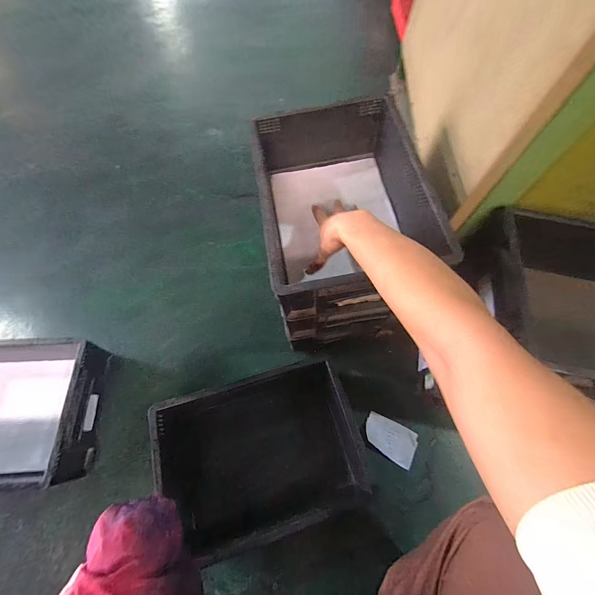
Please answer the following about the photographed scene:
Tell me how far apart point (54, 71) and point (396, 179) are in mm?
1438

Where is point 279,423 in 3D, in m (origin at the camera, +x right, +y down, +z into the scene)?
(-0.038, 0.271, 0.634)

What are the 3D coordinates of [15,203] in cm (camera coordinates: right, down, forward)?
(-79.0, -26.4, 82.8)

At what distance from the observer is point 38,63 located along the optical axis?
1151 millimetres

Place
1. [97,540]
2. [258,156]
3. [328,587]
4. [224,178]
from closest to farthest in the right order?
[97,540], [258,156], [328,587], [224,178]

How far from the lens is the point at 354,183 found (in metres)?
0.575

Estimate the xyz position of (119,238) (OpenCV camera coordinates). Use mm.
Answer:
(-476, -157, 790)

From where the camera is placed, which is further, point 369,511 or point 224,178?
point 224,178

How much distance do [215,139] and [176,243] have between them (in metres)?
0.394

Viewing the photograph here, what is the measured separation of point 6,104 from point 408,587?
176.7 centimetres

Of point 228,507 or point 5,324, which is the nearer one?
point 228,507

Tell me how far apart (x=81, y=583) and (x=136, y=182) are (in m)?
0.914

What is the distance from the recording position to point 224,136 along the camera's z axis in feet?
3.088

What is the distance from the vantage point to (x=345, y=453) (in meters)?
0.590

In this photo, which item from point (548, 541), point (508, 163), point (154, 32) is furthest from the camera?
point (154, 32)

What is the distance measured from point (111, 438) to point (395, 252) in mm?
650

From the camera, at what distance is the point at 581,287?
0.504 meters

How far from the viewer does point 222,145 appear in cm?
92.3

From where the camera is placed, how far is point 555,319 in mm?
548

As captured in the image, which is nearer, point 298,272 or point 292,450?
point 298,272

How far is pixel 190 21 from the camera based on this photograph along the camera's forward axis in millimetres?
1260

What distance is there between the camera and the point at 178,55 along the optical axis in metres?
1.170

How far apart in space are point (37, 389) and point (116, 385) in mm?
212
